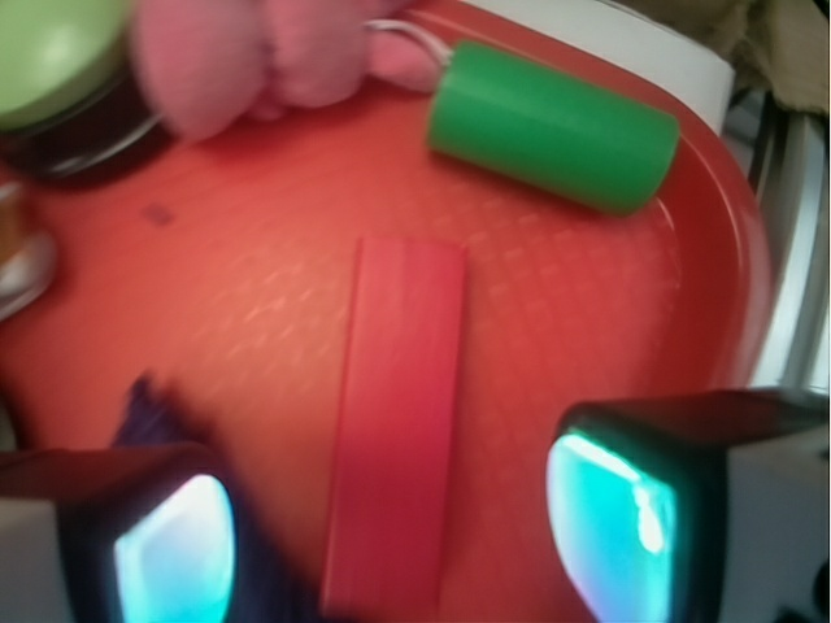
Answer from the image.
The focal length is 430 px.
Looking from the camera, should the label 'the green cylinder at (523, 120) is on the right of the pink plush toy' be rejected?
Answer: No
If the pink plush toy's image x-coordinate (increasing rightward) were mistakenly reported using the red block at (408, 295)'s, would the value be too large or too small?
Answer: Too large
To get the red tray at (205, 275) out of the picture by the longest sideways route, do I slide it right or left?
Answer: Right
